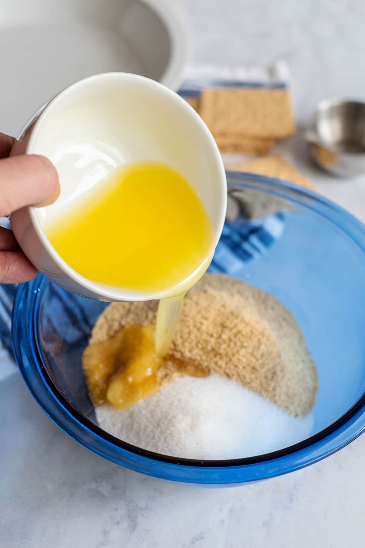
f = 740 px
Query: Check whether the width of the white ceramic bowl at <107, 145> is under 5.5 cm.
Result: Nope.
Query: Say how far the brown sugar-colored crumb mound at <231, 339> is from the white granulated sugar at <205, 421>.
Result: Approx. 6 cm.
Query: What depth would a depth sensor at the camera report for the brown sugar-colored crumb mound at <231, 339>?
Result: Approx. 45 cm.
